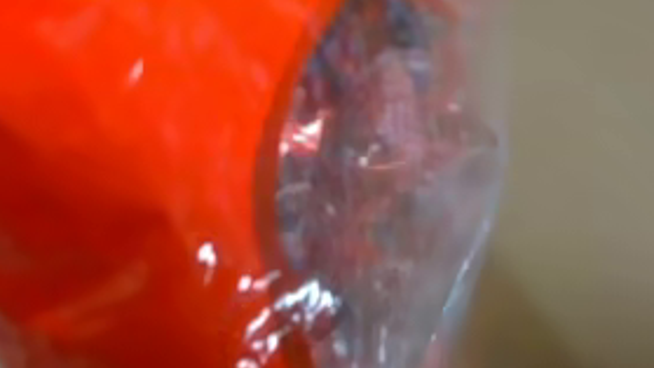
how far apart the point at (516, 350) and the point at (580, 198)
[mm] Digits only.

254

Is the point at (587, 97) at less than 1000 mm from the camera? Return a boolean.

true

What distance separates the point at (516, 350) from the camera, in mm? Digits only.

941

